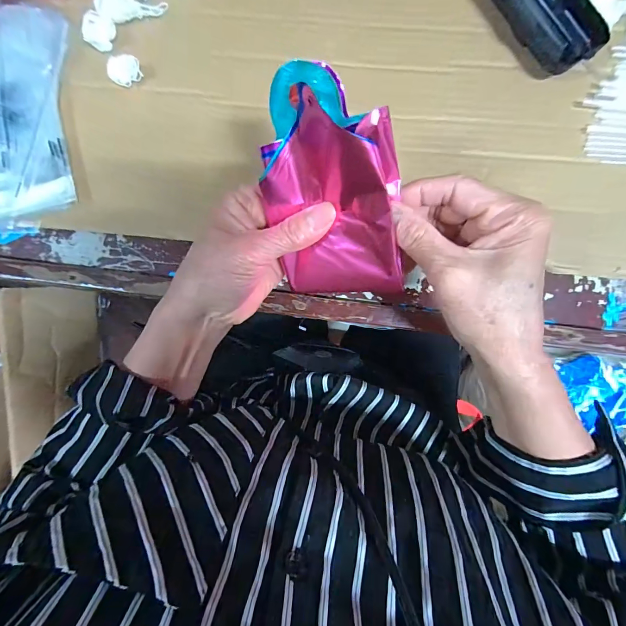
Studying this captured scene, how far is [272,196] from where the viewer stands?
0.771 feet

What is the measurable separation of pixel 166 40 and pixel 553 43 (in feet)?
1.194

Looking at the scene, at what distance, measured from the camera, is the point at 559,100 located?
324 mm

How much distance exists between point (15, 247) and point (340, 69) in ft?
1.244

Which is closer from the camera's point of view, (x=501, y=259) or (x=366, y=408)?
(x=501, y=259)

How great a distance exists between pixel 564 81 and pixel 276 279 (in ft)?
1.064

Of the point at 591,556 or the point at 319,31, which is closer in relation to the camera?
the point at 591,556

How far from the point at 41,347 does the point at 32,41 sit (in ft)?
1.377

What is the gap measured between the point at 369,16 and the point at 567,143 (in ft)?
0.749

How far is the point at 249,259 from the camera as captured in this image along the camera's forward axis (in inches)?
9.12

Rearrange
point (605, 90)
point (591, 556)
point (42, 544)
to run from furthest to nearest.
1. point (605, 90)
2. point (591, 556)
3. point (42, 544)

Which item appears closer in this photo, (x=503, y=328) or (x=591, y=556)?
(x=503, y=328)

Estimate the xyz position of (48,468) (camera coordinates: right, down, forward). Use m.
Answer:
(-0.204, 0.120, 0.268)

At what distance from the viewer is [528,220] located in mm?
193

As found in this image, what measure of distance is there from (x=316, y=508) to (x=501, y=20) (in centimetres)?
43.9

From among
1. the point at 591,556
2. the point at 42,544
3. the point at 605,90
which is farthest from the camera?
the point at 605,90

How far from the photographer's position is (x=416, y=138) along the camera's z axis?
0.340 m

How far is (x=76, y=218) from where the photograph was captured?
343mm

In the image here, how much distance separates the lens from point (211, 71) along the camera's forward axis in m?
0.356

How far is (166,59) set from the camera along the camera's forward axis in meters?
0.348

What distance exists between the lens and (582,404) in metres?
0.780

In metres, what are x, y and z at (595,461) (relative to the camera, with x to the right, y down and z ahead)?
(0.185, 0.097, 0.228)

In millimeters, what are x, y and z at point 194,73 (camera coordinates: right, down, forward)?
(-120, -243, 354)
